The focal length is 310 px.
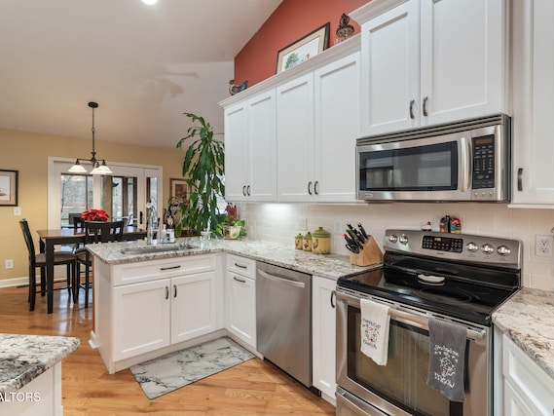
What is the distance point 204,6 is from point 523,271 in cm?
338

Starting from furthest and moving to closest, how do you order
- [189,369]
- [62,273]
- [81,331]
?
[62,273]
[81,331]
[189,369]

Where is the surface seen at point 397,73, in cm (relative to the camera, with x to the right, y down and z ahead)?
(69, -77, 183)

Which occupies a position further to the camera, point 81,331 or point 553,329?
point 81,331

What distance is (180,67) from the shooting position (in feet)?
12.9

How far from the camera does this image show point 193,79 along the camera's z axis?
4.22m

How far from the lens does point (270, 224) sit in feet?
10.9

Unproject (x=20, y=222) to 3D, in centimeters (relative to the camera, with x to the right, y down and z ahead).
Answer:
(-318, 18, 375)

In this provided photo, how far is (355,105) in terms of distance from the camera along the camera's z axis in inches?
83.8

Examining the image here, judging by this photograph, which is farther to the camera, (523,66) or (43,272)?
(43,272)

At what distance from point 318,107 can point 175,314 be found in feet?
6.70

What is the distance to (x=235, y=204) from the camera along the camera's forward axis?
3864 mm

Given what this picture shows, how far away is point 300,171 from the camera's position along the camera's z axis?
8.32ft

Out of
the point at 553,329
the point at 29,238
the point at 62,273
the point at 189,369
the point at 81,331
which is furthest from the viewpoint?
the point at 62,273

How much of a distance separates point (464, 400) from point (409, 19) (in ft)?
6.17

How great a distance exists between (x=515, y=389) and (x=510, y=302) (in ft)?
1.36

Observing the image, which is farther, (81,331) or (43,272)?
(43,272)

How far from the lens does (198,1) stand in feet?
9.86

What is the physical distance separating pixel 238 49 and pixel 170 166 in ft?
11.1

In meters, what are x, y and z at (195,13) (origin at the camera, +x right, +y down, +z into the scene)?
(-0.83, -1.97, 3.14)

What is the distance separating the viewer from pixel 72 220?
5.26 m

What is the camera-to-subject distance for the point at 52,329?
317 centimetres

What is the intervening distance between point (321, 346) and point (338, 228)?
0.97 meters
